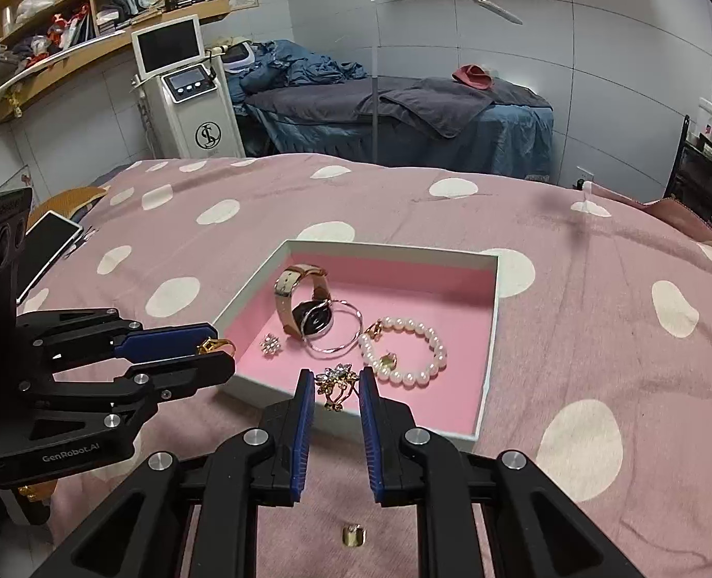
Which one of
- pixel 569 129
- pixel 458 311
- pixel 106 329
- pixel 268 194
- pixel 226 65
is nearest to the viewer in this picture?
pixel 106 329

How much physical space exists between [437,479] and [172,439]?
0.715 ft

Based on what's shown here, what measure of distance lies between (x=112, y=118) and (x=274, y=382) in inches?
77.00

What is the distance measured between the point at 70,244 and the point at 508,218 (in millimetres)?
798

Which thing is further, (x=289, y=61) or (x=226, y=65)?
(x=226, y=65)

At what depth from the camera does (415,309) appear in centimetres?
26.5

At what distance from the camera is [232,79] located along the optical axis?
1.556 m

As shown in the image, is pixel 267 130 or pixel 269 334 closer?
pixel 269 334

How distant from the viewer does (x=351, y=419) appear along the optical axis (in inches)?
6.35

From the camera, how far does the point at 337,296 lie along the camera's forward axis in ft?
0.963

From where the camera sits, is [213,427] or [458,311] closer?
[213,427]

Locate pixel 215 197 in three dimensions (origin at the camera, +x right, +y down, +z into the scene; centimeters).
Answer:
(-23.7, -15.8, 48.8)

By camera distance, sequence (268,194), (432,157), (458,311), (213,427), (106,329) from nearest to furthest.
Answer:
1. (106,329)
2. (213,427)
3. (458,311)
4. (268,194)
5. (432,157)

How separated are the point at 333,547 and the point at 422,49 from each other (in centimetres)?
187.3

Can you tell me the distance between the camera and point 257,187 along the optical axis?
49.0 centimetres

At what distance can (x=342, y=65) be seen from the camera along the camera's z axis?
150.1cm

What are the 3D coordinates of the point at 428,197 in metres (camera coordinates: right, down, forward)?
(0.097, -0.121, 0.400)

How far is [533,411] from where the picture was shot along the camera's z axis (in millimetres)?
172

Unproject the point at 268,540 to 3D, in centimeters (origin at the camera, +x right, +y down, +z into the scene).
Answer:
(-4.9, 14.9, 13.8)

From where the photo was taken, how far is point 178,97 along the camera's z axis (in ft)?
3.442

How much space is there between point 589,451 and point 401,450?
6.30 inches

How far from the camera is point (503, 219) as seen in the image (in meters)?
0.336

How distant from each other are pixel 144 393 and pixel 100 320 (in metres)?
0.078
